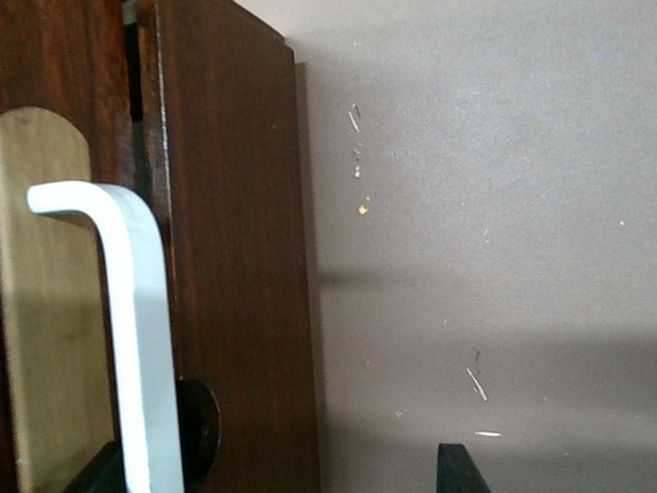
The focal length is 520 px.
Compared with the surface at 224,387, is the surface at 142,371 closer to the camera? Answer: Yes.
Can the camera see the handle bar right now? Answer: Yes.
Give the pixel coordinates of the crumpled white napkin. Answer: Not in view.
Would you say the surface at 483,407 is behind the surface at 60,80, depth-wise, from the camera's view? Answer: Yes.
